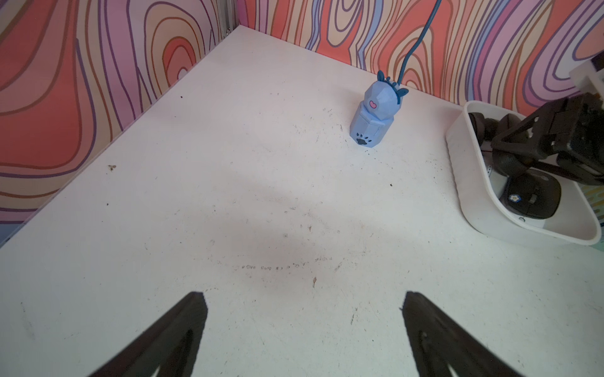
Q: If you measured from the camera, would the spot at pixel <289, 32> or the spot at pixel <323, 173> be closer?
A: spot at pixel <323, 173>
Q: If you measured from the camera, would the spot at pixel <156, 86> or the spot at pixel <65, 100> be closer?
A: spot at pixel <65, 100>
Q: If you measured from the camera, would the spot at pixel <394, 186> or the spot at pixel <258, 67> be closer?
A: spot at pixel <394, 186>
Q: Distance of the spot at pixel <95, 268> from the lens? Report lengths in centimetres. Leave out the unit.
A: 22.6
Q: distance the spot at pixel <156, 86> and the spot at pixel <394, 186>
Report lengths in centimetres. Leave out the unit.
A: 47.5
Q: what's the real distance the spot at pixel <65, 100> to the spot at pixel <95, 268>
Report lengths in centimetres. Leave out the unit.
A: 21.8
